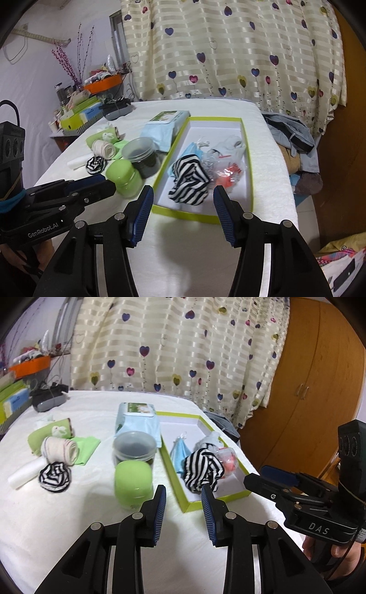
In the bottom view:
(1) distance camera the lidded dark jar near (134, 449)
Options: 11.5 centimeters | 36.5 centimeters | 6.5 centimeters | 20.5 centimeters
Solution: 20.5 centimeters
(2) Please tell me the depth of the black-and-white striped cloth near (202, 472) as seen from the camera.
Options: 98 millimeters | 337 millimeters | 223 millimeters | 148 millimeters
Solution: 223 millimeters
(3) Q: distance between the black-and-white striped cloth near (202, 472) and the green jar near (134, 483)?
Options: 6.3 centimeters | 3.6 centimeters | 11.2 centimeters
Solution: 11.2 centimeters
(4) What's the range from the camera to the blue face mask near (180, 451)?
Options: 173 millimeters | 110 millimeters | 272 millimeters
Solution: 272 millimeters
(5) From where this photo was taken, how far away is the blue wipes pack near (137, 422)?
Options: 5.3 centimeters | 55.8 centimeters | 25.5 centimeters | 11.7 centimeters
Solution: 25.5 centimeters
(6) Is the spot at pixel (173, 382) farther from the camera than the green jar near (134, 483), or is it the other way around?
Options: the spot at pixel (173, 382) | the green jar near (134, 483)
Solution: the spot at pixel (173, 382)
